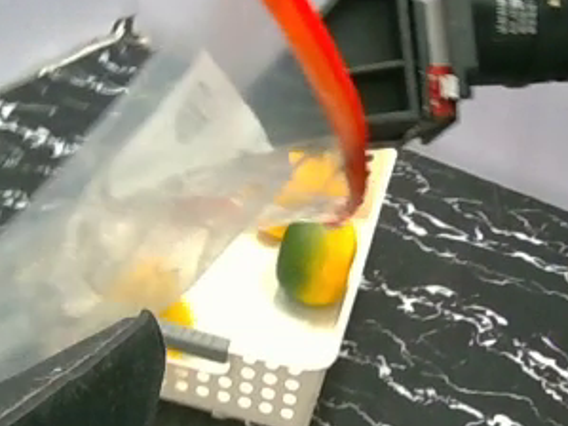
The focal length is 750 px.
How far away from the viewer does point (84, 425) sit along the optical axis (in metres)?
0.117

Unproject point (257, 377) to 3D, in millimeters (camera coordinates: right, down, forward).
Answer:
(-16, 104, 475)

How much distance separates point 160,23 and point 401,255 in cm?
51.8

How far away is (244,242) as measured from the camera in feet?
2.190

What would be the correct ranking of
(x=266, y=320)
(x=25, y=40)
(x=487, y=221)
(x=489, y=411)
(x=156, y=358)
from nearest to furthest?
(x=156, y=358) < (x=489, y=411) < (x=266, y=320) < (x=487, y=221) < (x=25, y=40)

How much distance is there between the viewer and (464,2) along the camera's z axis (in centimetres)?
29.1

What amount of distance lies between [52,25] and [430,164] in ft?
1.520

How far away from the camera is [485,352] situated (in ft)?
1.949

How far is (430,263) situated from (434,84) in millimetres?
411

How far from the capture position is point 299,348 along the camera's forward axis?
1.872 feet

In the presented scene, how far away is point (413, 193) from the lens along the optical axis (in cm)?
77.6

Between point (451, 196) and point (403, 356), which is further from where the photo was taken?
point (451, 196)

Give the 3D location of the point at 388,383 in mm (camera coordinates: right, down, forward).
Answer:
(80, 129, 557)

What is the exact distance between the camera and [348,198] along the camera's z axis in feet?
1.037

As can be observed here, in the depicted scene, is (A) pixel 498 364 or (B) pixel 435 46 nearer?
(B) pixel 435 46

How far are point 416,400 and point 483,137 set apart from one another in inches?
16.26

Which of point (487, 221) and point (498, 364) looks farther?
point (487, 221)

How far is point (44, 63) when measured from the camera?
2.939ft

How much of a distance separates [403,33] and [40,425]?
0.231 m

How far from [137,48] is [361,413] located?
1.972ft

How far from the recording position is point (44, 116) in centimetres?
80.6

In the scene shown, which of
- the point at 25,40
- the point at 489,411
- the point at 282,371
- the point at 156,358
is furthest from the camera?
the point at 25,40

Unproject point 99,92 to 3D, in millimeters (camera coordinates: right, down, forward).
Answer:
(-200, -132, 860)
